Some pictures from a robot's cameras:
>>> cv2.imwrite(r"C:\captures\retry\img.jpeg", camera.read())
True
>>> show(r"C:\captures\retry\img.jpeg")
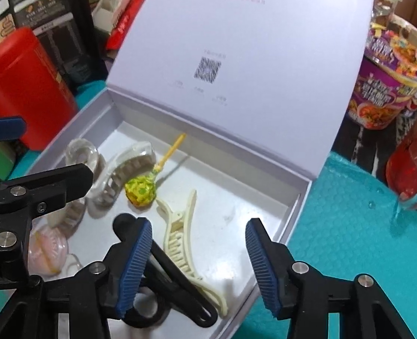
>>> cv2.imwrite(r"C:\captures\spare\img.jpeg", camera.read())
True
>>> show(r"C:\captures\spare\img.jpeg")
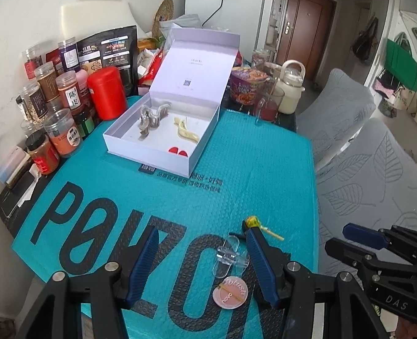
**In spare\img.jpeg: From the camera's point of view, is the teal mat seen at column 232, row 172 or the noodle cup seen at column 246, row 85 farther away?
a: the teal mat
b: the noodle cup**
b: the noodle cup

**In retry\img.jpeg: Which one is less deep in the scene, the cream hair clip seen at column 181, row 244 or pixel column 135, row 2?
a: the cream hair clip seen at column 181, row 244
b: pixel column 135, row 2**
a: the cream hair clip seen at column 181, row 244

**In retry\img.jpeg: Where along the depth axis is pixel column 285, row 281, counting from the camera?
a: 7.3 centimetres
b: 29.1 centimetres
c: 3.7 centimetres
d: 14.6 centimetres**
a: 7.3 centimetres

